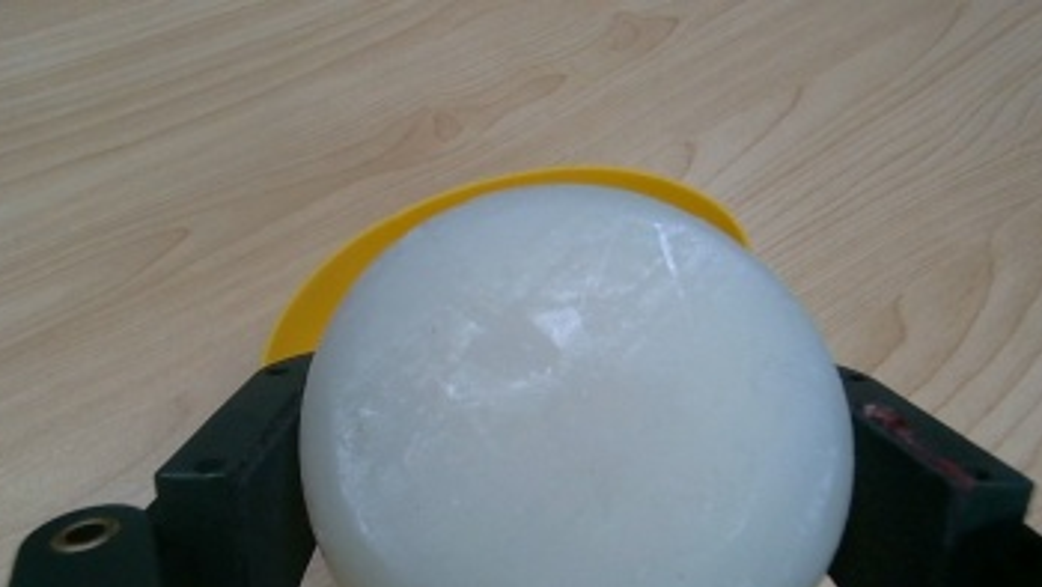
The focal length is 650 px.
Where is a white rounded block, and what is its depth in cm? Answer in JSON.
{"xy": [576, 424], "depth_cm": 7.0}
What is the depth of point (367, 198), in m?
0.238
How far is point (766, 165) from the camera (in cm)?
25.7
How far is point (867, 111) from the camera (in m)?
0.274
